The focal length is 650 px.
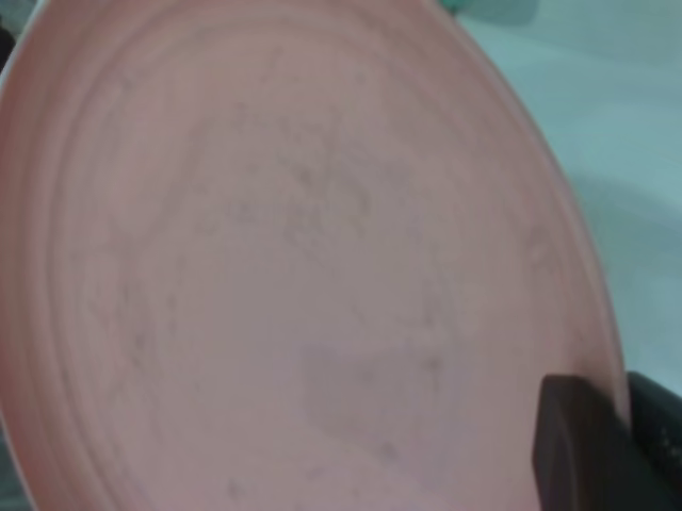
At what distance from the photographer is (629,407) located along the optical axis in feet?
0.37

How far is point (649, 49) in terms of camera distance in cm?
34.5

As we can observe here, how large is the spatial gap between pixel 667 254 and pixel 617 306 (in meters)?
0.03

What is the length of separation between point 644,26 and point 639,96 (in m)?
0.04

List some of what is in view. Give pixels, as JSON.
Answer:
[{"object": "plate", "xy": [299, 267]}]

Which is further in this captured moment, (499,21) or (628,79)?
(499,21)

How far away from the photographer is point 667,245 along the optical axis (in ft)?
1.06

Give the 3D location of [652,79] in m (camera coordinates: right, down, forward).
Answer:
(0.166, -0.095, 0.342)

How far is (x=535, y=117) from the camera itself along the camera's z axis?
1.233 feet

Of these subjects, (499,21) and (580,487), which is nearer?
(580,487)

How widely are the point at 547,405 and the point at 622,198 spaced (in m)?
0.26

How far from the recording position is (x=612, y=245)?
33.7cm

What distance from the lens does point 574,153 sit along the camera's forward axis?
0.36m

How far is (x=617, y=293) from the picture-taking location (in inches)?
13.04

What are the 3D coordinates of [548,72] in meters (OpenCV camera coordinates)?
(0.123, -0.109, 0.376)

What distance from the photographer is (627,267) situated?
1.086ft

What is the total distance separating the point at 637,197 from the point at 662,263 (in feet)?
0.12

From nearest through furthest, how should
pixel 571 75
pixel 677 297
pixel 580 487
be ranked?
pixel 580 487 → pixel 677 297 → pixel 571 75
